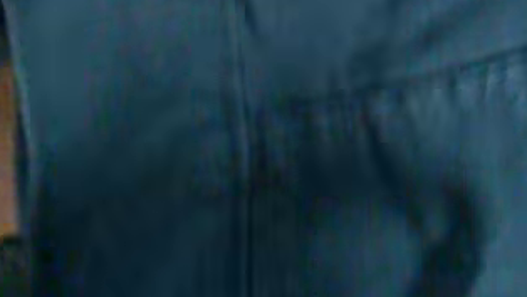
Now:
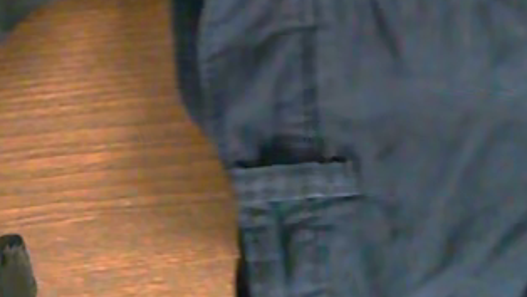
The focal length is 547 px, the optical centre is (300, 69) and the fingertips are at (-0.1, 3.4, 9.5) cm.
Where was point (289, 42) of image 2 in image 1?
[208, 216]
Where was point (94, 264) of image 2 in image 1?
out of view
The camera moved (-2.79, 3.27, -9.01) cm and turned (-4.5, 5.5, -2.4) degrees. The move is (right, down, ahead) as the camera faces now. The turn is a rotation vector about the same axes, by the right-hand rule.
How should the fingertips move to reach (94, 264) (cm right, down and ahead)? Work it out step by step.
Same point in image 1: out of view, so can't triangulate
Depth ~ 21.9 cm
Right of the camera = (x - centre x) * depth / focal length = (94 - 300) * 21.9 / 547 = -8.2 cm
Down from the camera = (y - centre y) * depth / focal length = (264 - 69) * 21.9 / 547 = 7.8 cm
Offset = (right, down, depth) - fingertips = (-8.2, 7.8, 21.9) - (-0.1, 3.4, 9.5) = (-8.1, 4.4, 12.4) cm
Between the fingers? no
